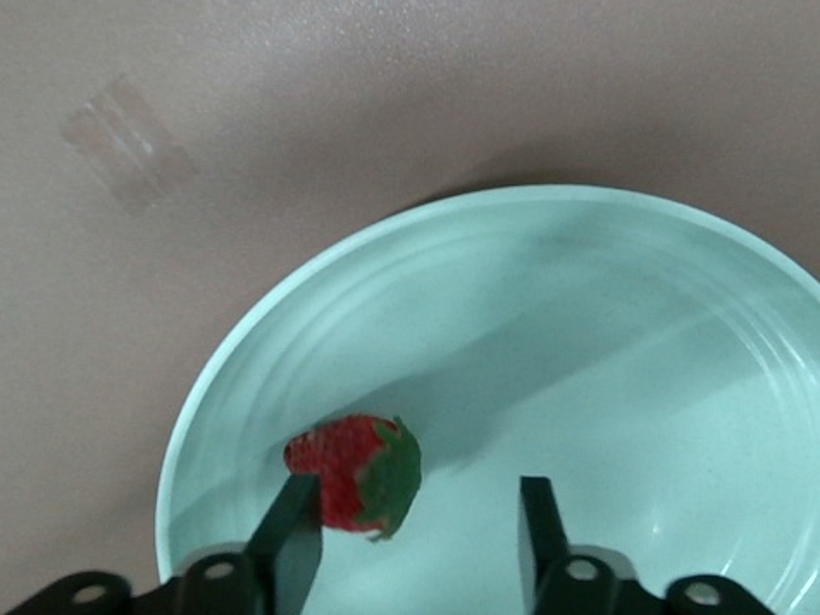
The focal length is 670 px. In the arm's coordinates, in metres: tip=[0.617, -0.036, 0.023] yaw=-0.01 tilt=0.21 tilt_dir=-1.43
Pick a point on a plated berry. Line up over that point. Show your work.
Plated berry: at (355, 474)
Going straight down, the gripper lands at: (420, 468)
Offset right in the picture ~ -0.015 m
Offset up in the picture ~ 0.007 m
Picture right, in the arm's axes = (cos(yaw), sin(yaw)) = (cos(-0.01), sin(-0.01)) = (1.000, -0.010)
Picture up, in the arm's axes = (-sin(yaw), cos(yaw)) = (0.010, 1.000)
Move = offset right * picture right + offset up * picture up = -0.015 * (1.000, -0.010) + 0.007 * (0.010, 1.000) = (-0.015, 0.007) m
Goal = tip + move = (0.617, -0.036) + (-0.015, 0.007) = (0.602, -0.029) m
Distance to move = sqrt((-0.015)**2 + 0.007**2) = 0.017 m
Lined up to begin with (within 0.02 m)? 0.017 < 0.02, so yes
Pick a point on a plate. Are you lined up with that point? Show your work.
Plate: at (798, 355)
Going straight down, the gripper lands at: (420, 468)
Offset right in the picture ~ 0.102 m
Offset up in the picture ~ 0.030 m
Picture right, in the arm's axes = (cos(yaw), sin(yaw)) = (cos(-0.01), sin(-0.01)) = (1.000, -0.010)
Picture up, in the arm's axes = (-sin(yaw), cos(yaw)) = (0.010, 1.000)
Move = offset right * picture right + offset up * picture up = 0.102 * (1.000, -0.010) + 0.030 * (0.010, 1.000) = (0.102, 0.029) m
Goal = tip + move = (0.617, -0.036) + (0.102, 0.029) = (0.719, -0.007) m
Distance to move = sqrt(0.102**2 + 0.029**2) = 0.106 m
Lined up (within 0.02 m)? 0.106 >= 0.02, so no
